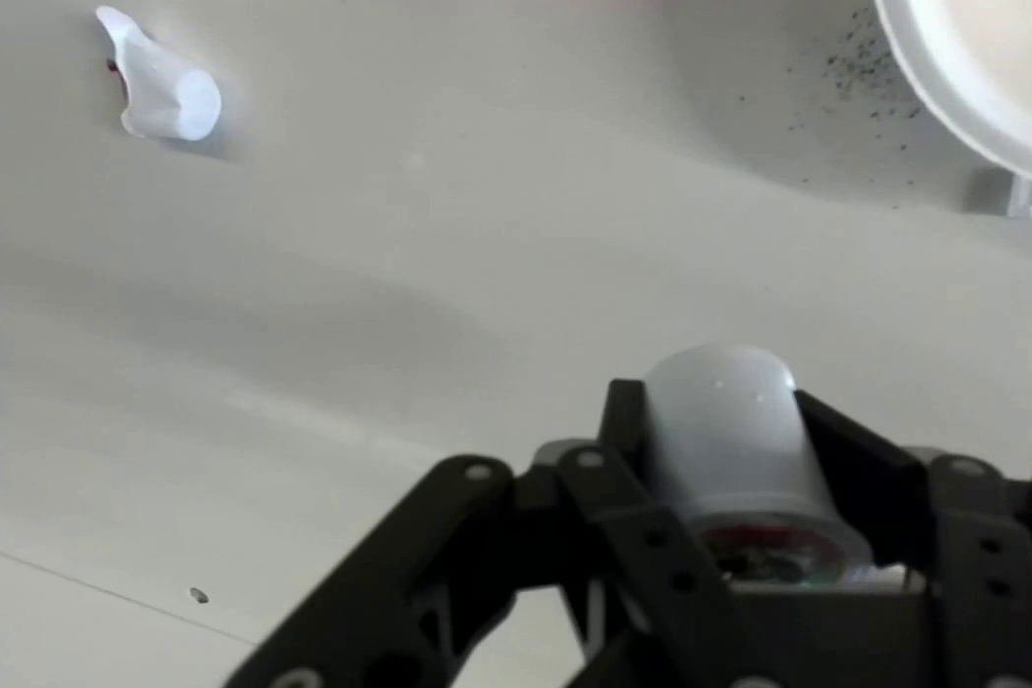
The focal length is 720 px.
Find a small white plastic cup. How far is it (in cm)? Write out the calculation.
Location: (168, 95)
Edge pixels: (120, 119), (169, 49)
Size in pixels = sqrt((169 - 120)^2 + (119 - 49)^2) = 85 px
Real size ≈ 3.4 cm
Depth = focal length * real size / size in pixels = 720 * 3.4 / 85 = 28.8 cm
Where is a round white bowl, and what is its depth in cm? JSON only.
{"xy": [988, 129], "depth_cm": 18.2}
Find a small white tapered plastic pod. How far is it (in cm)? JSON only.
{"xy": [727, 439], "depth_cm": 14.0}
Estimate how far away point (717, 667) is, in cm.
7.2
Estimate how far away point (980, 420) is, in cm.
28.0
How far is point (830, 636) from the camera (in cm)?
8.8
